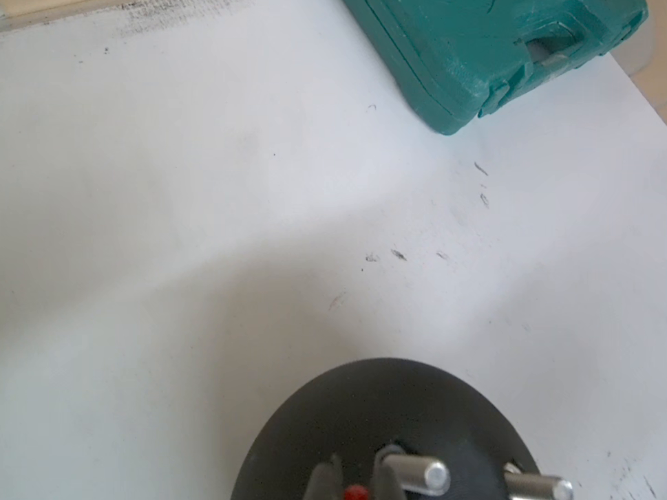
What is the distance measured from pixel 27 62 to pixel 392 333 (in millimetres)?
247

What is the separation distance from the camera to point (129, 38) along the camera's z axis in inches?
11.06

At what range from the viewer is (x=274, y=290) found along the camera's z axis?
0.26 m

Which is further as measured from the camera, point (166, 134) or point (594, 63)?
point (594, 63)

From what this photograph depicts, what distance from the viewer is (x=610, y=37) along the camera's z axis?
0.36 metres

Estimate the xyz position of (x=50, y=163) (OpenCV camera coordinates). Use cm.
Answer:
(-14.5, -4.2, 24.4)

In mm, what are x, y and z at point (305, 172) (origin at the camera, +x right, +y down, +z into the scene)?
(-16, -45, 285)

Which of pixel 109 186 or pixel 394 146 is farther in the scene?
pixel 394 146

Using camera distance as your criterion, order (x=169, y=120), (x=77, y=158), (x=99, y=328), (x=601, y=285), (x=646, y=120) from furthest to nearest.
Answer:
(x=646, y=120) → (x=601, y=285) → (x=169, y=120) → (x=77, y=158) → (x=99, y=328)

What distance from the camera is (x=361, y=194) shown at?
0.29 meters

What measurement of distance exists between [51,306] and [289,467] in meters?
0.14

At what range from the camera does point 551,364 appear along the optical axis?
29.2 cm

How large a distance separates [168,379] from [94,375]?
1.26 inches

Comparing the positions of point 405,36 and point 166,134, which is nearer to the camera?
point 166,134

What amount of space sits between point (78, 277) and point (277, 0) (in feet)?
0.72

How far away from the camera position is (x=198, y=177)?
0.26 metres

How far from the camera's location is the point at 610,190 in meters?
0.36

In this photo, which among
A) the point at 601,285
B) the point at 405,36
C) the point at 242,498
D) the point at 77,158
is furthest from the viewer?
the point at 601,285

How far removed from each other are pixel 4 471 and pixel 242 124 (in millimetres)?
195

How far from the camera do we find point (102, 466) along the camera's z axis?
209 mm

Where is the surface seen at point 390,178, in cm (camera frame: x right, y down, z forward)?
(3.9, -4.5, 30.3)

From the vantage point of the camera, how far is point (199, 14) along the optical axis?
301 millimetres

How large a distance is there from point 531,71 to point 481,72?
0.05 m
